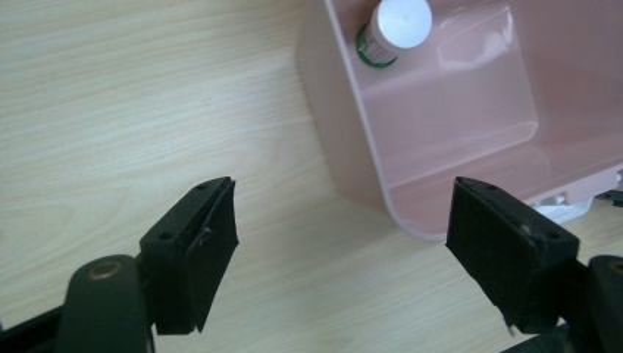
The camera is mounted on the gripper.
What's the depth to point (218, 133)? Around 254 millimeters.
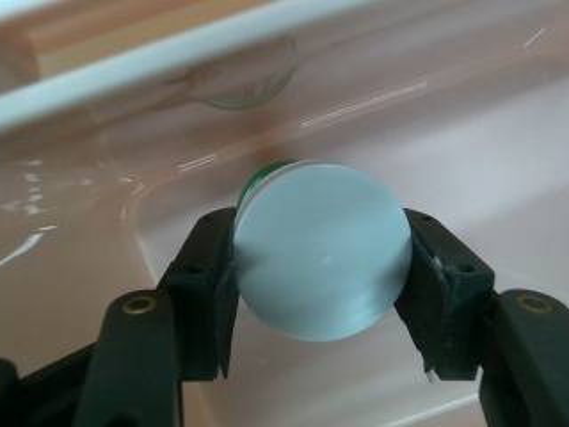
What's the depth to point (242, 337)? Around 174 millimeters.
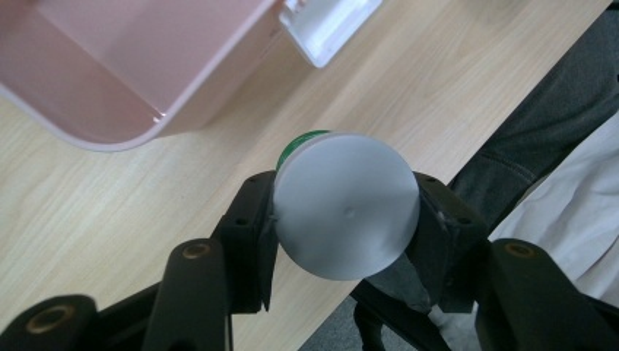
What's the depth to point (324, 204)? Around 85 millimeters.
